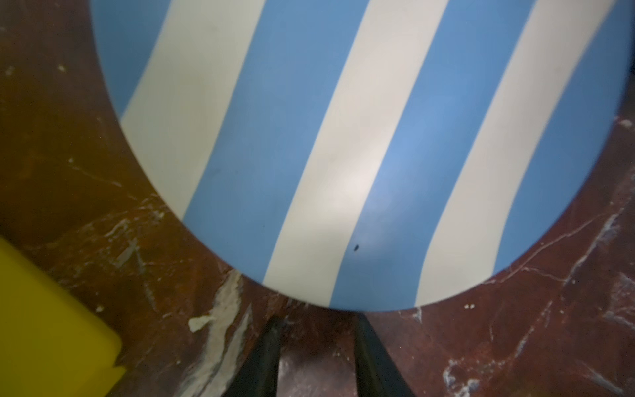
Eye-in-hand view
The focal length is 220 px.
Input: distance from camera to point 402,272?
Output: 101 mm.
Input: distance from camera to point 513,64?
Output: 91 mm.
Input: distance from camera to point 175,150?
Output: 91 mm.
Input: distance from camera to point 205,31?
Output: 86 mm.
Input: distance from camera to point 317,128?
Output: 90 mm.
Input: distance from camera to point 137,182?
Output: 91 mm.
